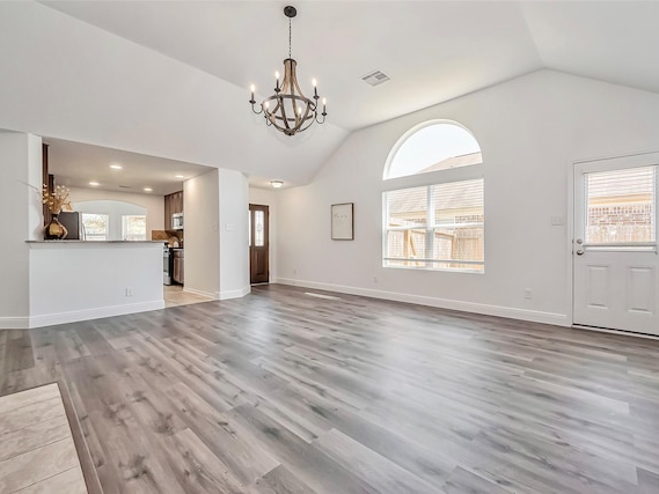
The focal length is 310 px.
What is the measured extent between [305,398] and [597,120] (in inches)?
175

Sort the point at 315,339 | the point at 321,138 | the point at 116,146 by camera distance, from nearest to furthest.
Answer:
the point at 315,339 → the point at 116,146 → the point at 321,138

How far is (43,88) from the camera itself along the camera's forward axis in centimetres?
357

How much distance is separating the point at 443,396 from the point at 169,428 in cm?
176

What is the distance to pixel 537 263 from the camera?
158 inches

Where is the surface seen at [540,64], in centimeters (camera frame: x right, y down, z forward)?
(264, -229, 376)

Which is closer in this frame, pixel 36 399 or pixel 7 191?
pixel 36 399

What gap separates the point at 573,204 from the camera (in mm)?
3723

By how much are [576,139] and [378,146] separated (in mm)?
3036

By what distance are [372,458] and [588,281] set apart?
3689mm

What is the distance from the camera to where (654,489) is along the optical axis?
130cm

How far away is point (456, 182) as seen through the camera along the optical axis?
4.80 meters

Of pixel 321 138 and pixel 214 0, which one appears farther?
pixel 321 138

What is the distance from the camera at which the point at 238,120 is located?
16.5 ft

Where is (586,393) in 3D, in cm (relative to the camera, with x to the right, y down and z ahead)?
(183, 105, 213)

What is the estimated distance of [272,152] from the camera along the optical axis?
596cm

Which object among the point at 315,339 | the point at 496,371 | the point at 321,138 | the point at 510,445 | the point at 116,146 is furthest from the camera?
the point at 321,138

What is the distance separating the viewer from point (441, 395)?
2160mm

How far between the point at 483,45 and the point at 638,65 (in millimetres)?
1432

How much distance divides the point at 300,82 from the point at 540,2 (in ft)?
9.07

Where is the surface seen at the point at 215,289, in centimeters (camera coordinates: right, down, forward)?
(-215, 81, 592)

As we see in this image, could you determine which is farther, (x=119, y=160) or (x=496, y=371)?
(x=119, y=160)

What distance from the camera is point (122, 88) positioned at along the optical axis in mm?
3869
